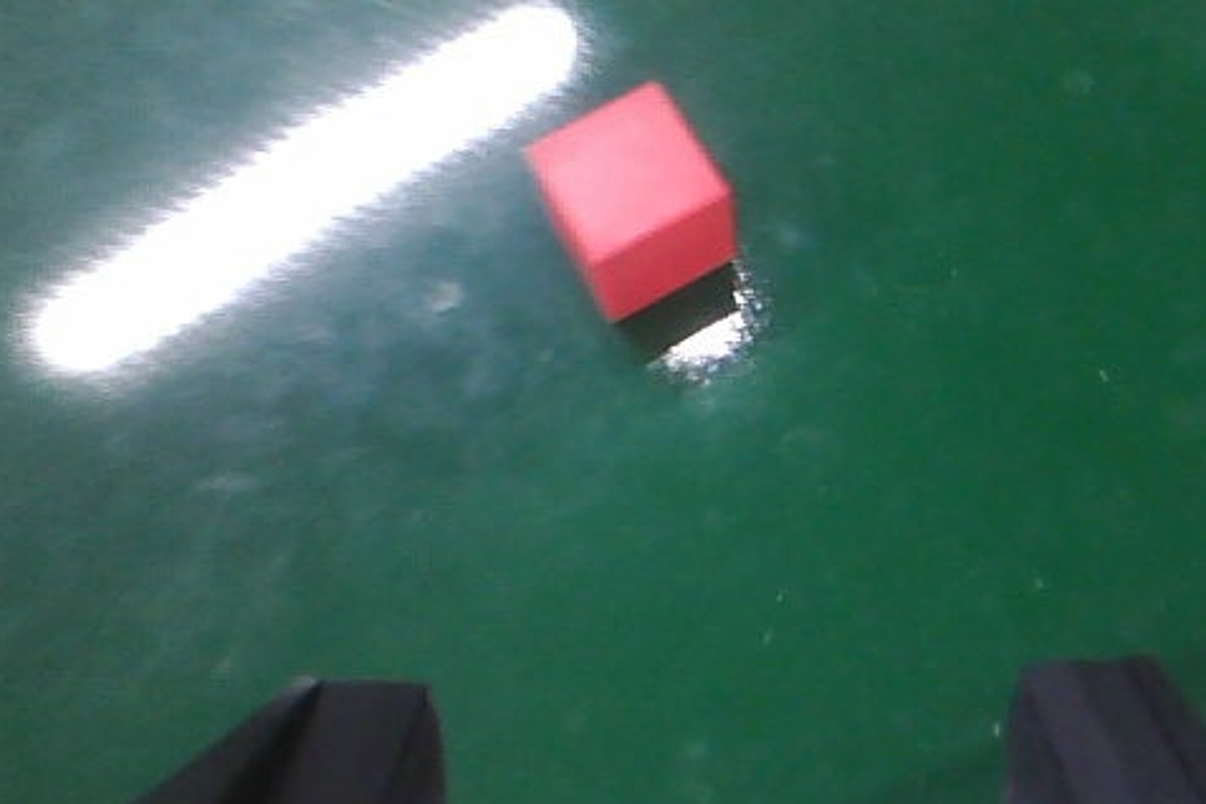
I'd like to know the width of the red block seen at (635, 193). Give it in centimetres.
3.8 cm

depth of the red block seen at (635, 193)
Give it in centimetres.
28.5 cm

